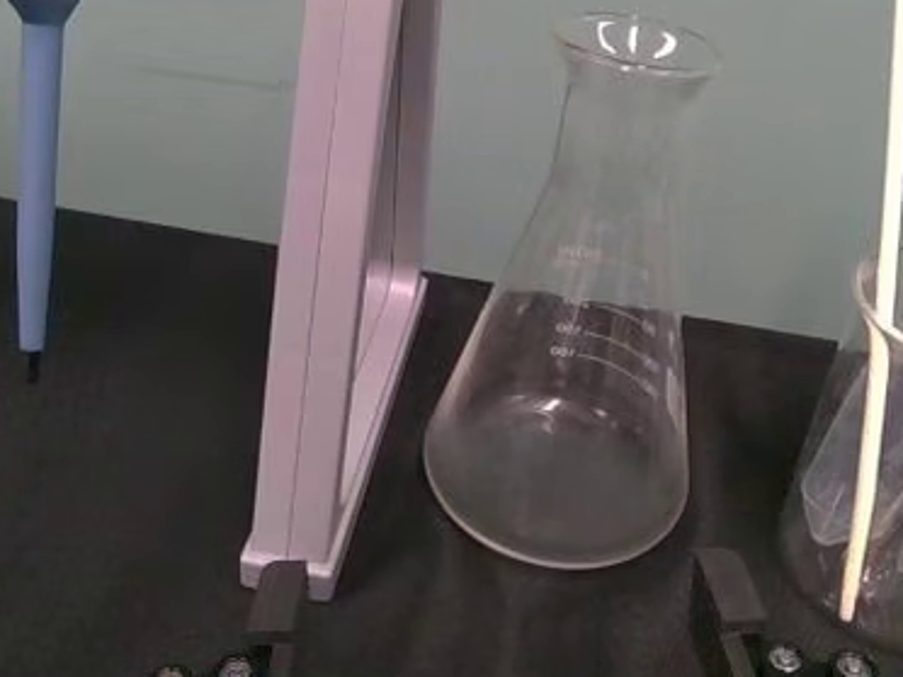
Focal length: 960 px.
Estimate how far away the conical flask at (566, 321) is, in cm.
26.8
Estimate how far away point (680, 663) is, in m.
0.257
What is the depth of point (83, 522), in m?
0.279
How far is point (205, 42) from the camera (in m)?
0.672
